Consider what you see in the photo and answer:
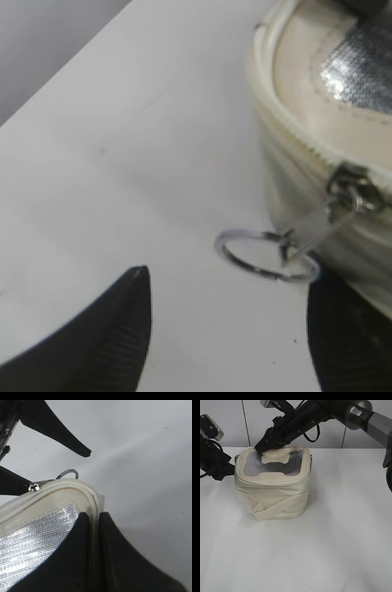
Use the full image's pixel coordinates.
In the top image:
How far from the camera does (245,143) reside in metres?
0.27

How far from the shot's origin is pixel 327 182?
0.299ft

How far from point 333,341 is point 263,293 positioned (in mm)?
125

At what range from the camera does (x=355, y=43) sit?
0.10 metres

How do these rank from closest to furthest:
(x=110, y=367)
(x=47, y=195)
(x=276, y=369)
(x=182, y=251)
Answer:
(x=110, y=367) < (x=276, y=369) < (x=182, y=251) < (x=47, y=195)

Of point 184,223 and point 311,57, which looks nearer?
point 311,57

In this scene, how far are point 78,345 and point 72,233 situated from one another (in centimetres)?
20.2

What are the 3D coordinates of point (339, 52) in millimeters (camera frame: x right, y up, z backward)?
(36, 36, -99)

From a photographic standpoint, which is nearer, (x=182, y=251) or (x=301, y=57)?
(x=301, y=57)

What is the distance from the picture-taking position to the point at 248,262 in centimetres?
22.9

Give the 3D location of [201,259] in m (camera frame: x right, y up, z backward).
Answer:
(0.004, -0.038, -0.238)

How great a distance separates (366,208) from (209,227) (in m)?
0.16

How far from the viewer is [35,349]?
78 millimetres

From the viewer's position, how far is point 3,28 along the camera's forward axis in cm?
35.3

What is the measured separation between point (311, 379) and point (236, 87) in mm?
196

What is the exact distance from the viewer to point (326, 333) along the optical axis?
3.93 inches

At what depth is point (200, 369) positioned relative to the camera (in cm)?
21.0
